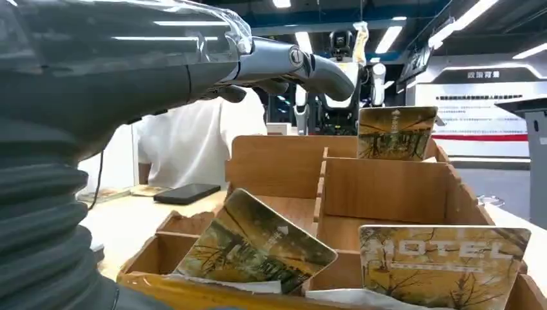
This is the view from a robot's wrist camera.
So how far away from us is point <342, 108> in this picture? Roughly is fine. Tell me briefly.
Point <342, 108> sits about 199cm away.

